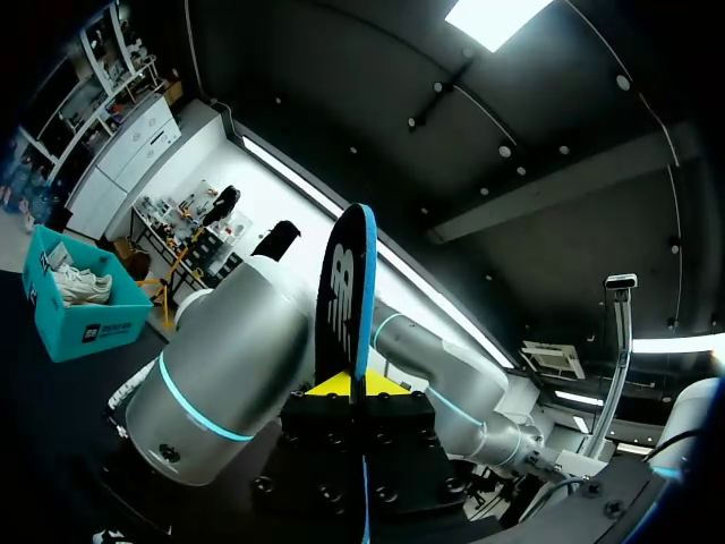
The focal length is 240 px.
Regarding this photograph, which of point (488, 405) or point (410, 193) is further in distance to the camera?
point (410, 193)

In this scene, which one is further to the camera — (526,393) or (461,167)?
(526,393)

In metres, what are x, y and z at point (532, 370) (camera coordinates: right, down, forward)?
(3.294, 1.749, 3.442)

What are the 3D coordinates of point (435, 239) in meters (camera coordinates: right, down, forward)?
(1.038, -0.532, 3.160)

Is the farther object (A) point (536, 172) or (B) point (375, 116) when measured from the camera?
(B) point (375, 116)

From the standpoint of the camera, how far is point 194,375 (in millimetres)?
109

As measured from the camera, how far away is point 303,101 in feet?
8.355

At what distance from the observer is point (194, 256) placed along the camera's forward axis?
2326 mm

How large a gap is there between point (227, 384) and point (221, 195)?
2.767 meters

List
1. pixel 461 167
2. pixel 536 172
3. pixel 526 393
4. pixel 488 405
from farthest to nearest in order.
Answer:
pixel 526 393
pixel 461 167
pixel 536 172
pixel 488 405

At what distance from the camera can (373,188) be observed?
10.351 ft

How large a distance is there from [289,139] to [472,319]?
12.554 feet

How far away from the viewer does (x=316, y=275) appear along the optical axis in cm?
317.1

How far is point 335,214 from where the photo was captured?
121.92 inches

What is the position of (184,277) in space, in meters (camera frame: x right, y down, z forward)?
(-2.429, -0.017, 2.654)

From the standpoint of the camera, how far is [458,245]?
3.308 meters

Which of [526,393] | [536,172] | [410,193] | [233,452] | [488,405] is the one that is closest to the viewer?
[233,452]

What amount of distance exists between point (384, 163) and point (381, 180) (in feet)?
1.115

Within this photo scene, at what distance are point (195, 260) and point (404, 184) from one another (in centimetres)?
281.2

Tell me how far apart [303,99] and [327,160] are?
994mm

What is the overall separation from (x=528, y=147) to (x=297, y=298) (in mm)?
2287

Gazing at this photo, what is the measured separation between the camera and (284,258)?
3.071 m

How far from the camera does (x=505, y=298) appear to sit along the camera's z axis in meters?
3.470
